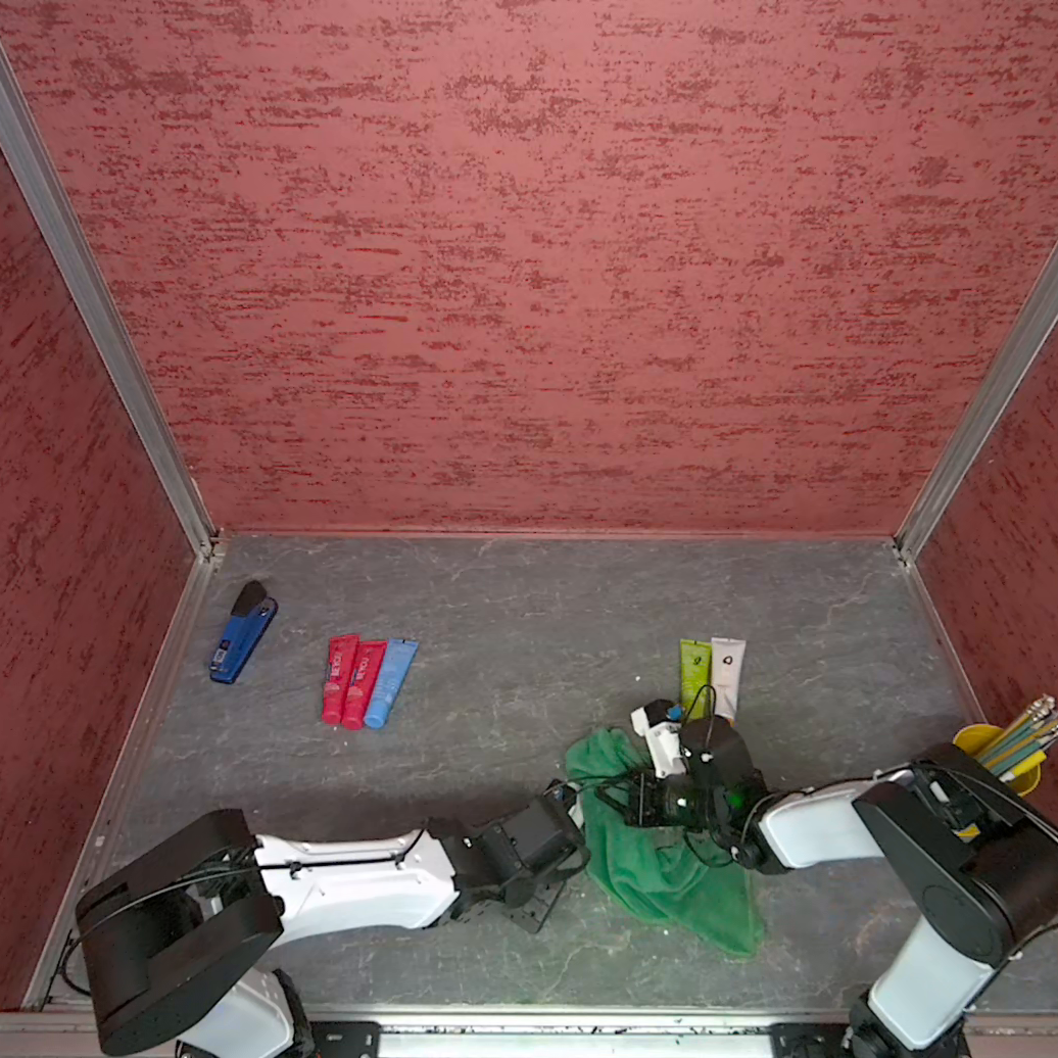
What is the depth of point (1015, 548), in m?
1.017
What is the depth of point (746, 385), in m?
1.035
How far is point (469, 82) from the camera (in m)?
0.756
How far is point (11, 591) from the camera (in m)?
0.808
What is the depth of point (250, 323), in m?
0.969
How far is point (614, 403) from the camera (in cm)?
105.6
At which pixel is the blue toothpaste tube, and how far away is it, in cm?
(397, 662), 106.1 cm
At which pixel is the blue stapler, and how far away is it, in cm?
(254, 611), 112.2 cm
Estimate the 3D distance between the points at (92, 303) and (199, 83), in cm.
30.8
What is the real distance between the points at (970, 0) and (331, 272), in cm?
71.9
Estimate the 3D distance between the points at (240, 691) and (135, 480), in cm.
34.4
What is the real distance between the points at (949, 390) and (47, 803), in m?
1.297
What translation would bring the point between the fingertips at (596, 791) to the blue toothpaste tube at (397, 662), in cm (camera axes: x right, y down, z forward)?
-27.4, -15.6, 12.2
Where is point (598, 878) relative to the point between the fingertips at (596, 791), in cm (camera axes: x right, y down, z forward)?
-0.4, 8.5, -7.0
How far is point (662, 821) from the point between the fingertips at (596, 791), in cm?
11.3
